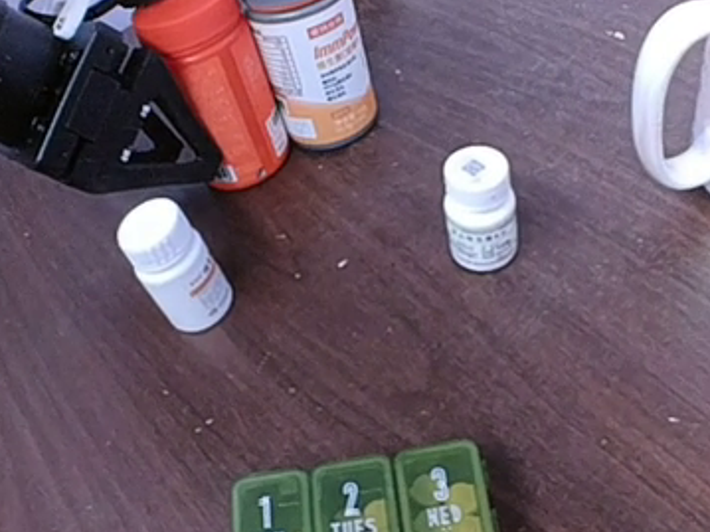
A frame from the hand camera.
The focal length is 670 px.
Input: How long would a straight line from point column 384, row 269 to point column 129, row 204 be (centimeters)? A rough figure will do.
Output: 17 cm
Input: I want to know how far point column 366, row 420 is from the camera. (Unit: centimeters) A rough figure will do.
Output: 26 cm
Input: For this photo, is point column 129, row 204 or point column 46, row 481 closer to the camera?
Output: point column 46, row 481
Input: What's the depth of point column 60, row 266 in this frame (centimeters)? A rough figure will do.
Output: 36 cm
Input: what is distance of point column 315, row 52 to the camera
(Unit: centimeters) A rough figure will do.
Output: 32 cm
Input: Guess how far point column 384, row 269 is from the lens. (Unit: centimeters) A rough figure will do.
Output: 30 cm
